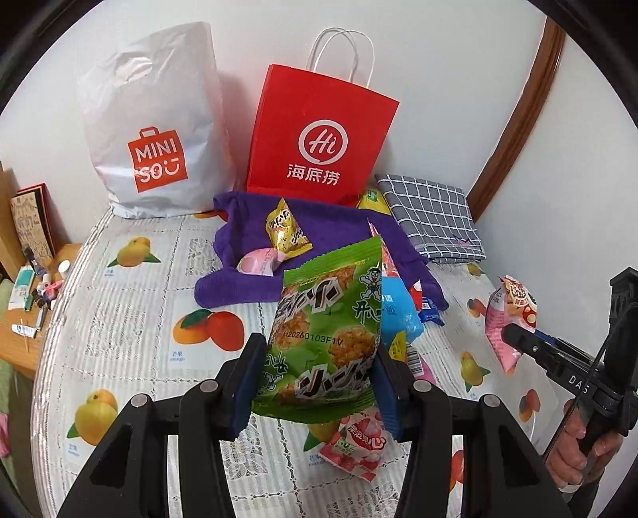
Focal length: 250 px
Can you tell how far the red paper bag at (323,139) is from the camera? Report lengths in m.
0.360 meters
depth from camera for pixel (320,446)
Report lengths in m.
0.193 meters
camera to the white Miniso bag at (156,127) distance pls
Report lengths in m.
0.238 meters
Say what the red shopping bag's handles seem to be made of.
The handles seem to be made of white cord or twisted paper.
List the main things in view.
Shopping bags, snack packets, purple cloth, checked cloth, fruit-print cover, black grippers, a hand
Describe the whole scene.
A black gripper is holding a green snack packet above a surface with a fruit-print cover. Behind it are a white bag and a red bag against a pale wall, along with a purple cloth, a folded checked cloth and several colourful packets. At the right, a hand holds another black gripper near a pink packet.
